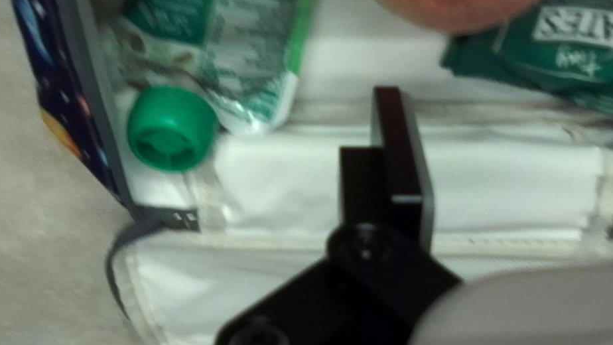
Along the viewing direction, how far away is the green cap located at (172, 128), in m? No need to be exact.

approximately 0.24 metres

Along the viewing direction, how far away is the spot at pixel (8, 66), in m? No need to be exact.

approximately 0.30 metres

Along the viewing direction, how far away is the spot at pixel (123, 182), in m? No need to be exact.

approximately 0.26 metres

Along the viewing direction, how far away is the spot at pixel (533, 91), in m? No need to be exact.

approximately 0.28 metres

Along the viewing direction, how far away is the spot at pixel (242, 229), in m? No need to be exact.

approximately 0.31 metres

